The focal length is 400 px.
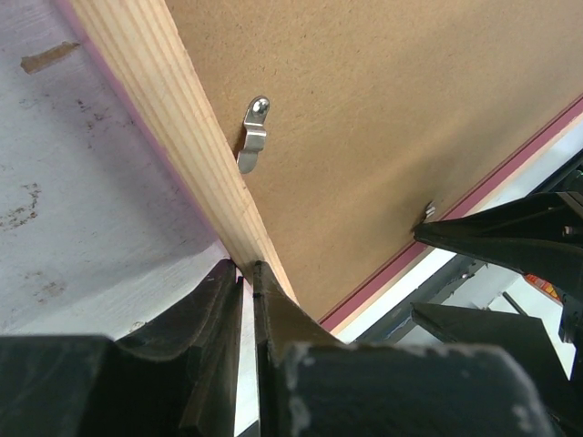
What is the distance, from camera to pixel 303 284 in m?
0.209

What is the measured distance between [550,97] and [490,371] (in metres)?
0.317

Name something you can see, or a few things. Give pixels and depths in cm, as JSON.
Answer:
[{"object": "small metal retaining clip", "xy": [251, 135], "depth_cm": 11.9}]

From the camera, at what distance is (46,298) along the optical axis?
116 mm

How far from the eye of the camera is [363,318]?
349 mm

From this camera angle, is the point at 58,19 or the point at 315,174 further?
the point at 315,174

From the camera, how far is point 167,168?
117 millimetres

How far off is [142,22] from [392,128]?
0.123 m

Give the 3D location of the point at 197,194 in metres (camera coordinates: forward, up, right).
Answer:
(0.112, 0.007, -0.027)

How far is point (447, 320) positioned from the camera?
0.265 metres

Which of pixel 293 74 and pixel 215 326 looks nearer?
pixel 215 326

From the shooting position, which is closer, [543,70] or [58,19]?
[58,19]

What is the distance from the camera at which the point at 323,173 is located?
0.161 metres

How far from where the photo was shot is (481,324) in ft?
0.850

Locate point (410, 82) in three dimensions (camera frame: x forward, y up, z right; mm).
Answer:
(162, 54, 47)

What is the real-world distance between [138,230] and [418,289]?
34.4 centimetres

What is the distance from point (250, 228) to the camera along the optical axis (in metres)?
0.130

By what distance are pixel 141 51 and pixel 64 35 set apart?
1.8 centimetres
